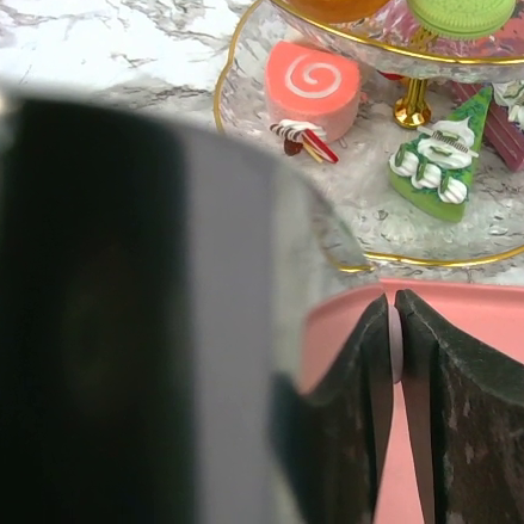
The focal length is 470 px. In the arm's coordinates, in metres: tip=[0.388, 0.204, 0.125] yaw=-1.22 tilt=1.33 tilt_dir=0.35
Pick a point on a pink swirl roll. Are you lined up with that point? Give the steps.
Pink swirl roll: pixel (313, 85)
Spot straight below the gripper: (328, 369)
Offset right in the image: about -0.005 m
Offset up in the image: about 0.153 m
Image right, in the arm's axes = (cos(yaw), sin(yaw)) = (cos(-1.22), sin(-1.22)) = (0.344, -0.939)
Image up, in the arm's axes = (-sin(yaw), cos(yaw)) = (0.939, 0.344)
Move = offset right * image right + offset up * image up = -0.005 * (0.344, -0.939) + 0.153 * (0.939, 0.344) = (0.142, 0.057) m
New position = tip + move = (0.388, 0.204) + (0.142, 0.057) = (0.530, 0.261) m
Length of the move = sqrt(0.142^2 + 0.057^2) = 0.153 m
Lined up (within 0.02 m)? 0.153 >= 0.02, so no
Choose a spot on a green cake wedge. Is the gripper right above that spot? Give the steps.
Green cake wedge: pixel (438, 166)
Spot straight below the gripper: (328, 369)
Offset right in the image: about 0.061 m
Offset up in the image: about 0.095 m
Image right, in the arm's axes = (cos(yaw), sin(yaw)) = (cos(-1.22), sin(-1.22)) = (0.344, -0.939)
Image up, in the arm's axes = (-sin(yaw), cos(yaw)) = (0.939, 0.344)
Move = offset right * image right + offset up * image up = 0.061 * (0.344, -0.939) + 0.095 * (0.939, 0.344) = (0.110, -0.025) m
New position = tip + move = (0.388, 0.204) + (0.110, -0.025) = (0.498, 0.179) m
Length of the move = sqrt(0.110^2 + (-0.025)^2) = 0.113 m
Lined up (within 0.02 m)? 0.113 >= 0.02, so no
